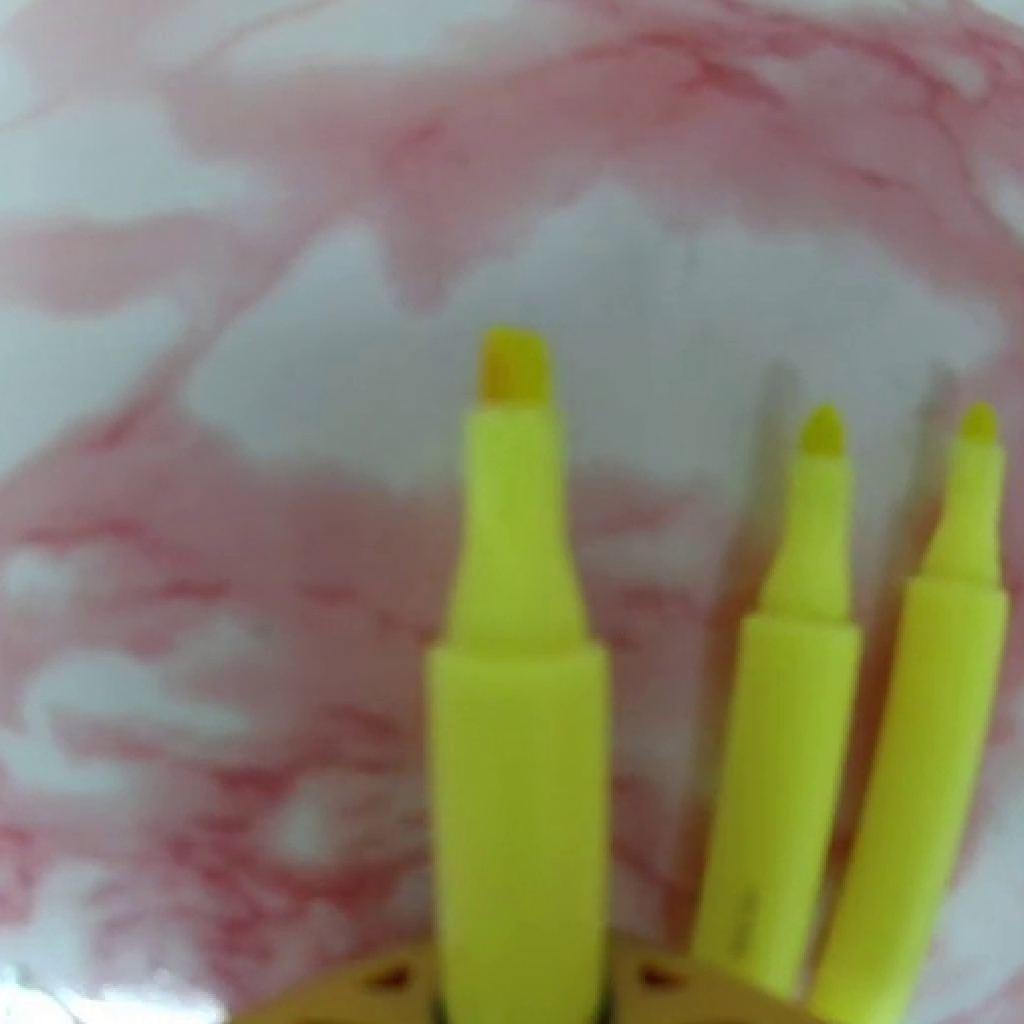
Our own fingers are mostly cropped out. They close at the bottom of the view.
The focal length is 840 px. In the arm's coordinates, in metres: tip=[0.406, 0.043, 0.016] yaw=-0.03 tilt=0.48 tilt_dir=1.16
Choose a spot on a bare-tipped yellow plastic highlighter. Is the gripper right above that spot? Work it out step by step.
Bare-tipped yellow plastic highlighter: pixel (518, 757)
Going straight down, the gripper lands at: (538, 945)
Error right in the image ~ -0.008 m
Error up in the image ~ 0.035 m
Image right, in the arm's axes = (cos(yaw), sin(yaw)) = (cos(-0.03), sin(-0.03)) = (1.000, -0.030)
Image up, in the arm's axes = (-sin(yaw), cos(yaw)) = (0.030, 1.000)
Move = error right * image right + error up * image up = -0.008 * (1.000, -0.030) + 0.035 * (0.030, 1.000) = (-0.007, 0.035) m
New position = tip + move = (0.406, 0.043) + (-0.007, 0.035) = (0.399, 0.078) m
Length of the move = sqrt((-0.007)**2 + 0.035**2) = 0.036 m
Lined up (within 0.02 m)? 0.036 >= 0.02, so no
